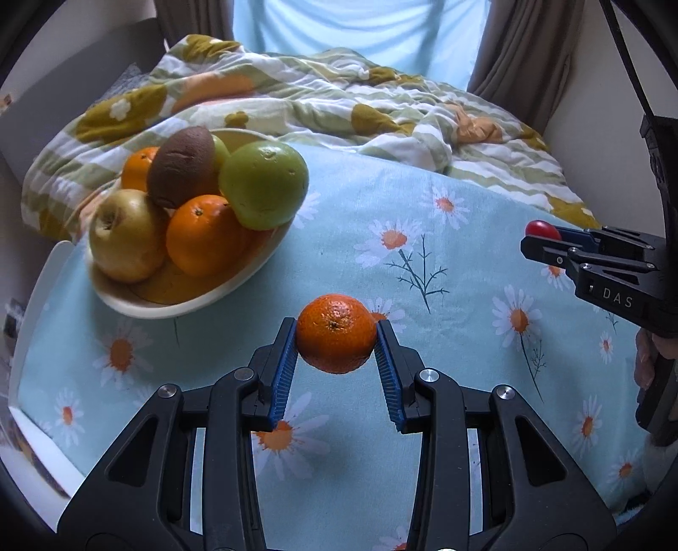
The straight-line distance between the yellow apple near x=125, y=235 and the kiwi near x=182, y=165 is 6.1 centimetres.
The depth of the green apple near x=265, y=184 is 13.0 centimetres.
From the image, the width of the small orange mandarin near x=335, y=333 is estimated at 3.4 centimetres.
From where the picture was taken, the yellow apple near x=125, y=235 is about 12.8 centimetres away.
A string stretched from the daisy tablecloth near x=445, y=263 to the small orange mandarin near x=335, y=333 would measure 14.0 centimetres.
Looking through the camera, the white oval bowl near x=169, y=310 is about 12.9 centimetres away.
